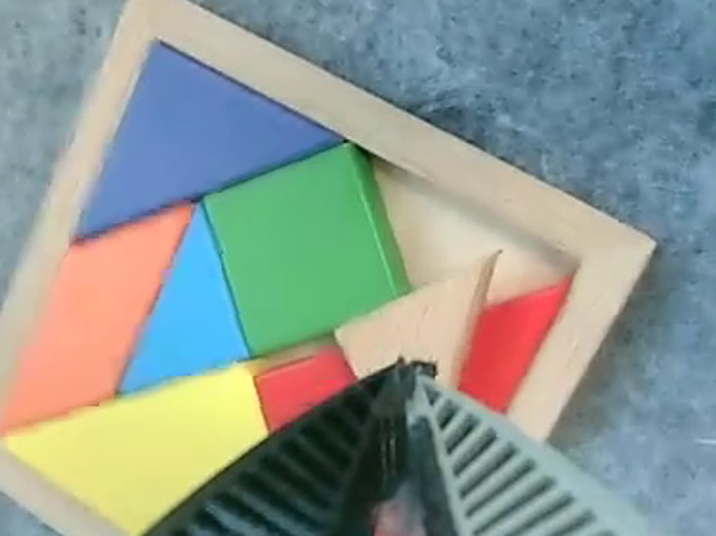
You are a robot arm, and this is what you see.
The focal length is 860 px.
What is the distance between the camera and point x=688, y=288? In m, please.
0.155 m
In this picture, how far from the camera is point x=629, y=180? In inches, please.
6.2 in
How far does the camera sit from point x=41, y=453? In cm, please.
20.4 cm
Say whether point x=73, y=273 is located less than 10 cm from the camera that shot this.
no
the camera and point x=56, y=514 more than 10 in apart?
no
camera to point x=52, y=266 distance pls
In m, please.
0.199 m
